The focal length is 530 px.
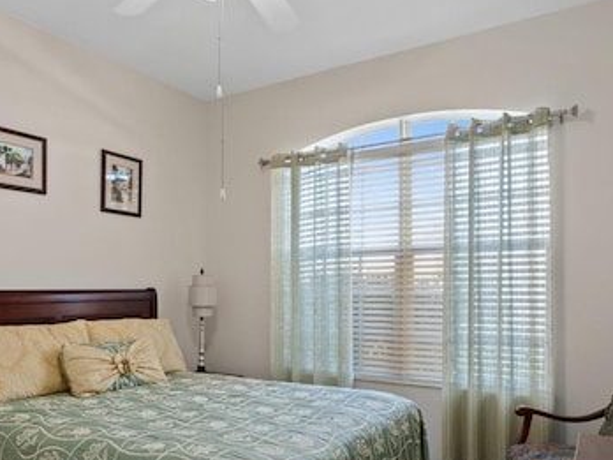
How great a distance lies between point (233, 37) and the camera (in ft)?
12.3

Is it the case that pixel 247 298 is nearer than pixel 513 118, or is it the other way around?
pixel 513 118

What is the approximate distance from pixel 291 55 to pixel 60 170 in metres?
1.89

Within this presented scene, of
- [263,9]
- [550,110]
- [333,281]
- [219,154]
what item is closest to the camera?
[263,9]

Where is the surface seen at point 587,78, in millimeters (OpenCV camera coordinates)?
(1716, -918, 3427)

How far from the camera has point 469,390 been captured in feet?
11.5

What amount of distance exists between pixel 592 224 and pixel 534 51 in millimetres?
1177

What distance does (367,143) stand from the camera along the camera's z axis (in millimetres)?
4244

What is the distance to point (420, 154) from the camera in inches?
156

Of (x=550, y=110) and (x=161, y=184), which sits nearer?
(x=550, y=110)

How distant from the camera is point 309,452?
199 centimetres

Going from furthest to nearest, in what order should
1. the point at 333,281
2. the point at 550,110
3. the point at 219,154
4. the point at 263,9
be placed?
the point at 219,154 > the point at 333,281 > the point at 550,110 > the point at 263,9

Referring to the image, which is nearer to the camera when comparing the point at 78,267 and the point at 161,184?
the point at 78,267

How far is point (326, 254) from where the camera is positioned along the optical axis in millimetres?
4193

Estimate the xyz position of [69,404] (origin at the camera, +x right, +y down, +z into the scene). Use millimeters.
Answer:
(-1242, 913, 2620)

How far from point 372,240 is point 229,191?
147 cm

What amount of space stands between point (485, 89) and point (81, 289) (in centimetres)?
314

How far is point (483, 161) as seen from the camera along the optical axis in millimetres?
3627

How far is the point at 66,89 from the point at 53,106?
175 millimetres

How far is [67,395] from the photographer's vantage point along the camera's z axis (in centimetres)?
287

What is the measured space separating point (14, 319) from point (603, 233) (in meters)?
3.66

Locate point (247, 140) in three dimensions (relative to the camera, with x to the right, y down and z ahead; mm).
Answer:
(-541, -792, 4763)

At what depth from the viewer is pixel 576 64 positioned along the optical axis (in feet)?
11.4
